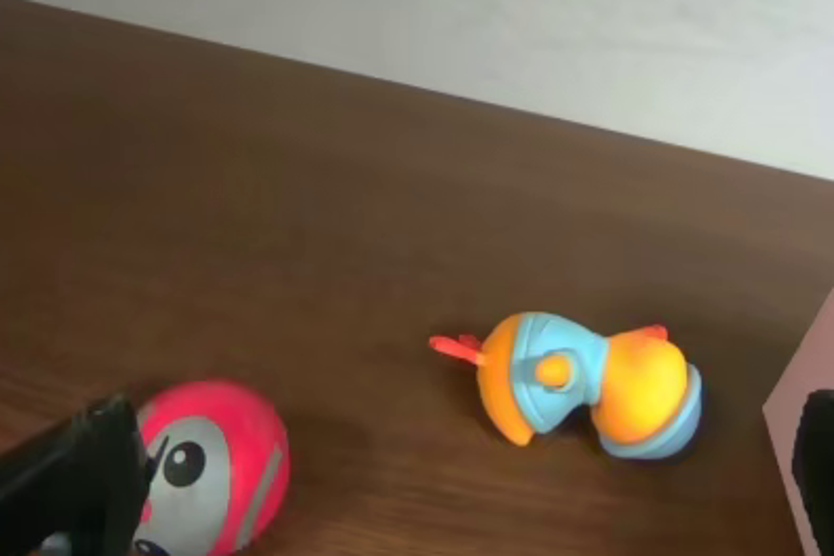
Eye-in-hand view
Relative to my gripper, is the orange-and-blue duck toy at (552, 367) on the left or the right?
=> Right, no doubt.
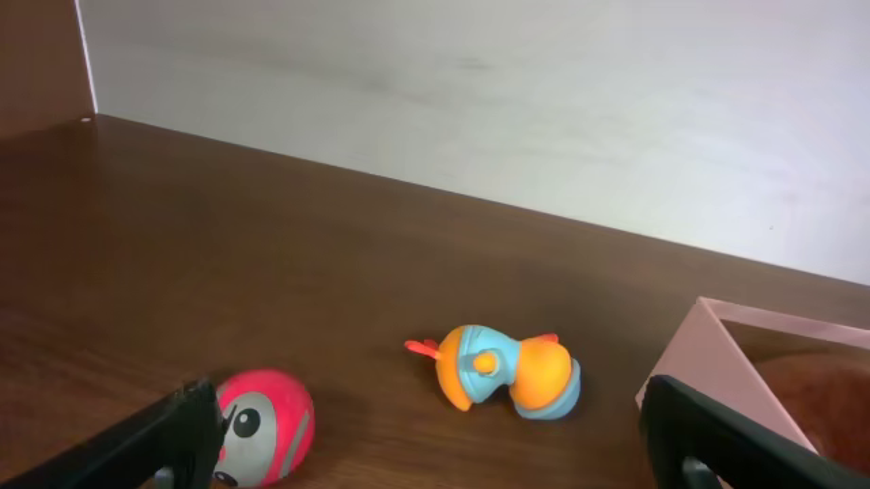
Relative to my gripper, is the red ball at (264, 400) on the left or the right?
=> Left, no doubt.
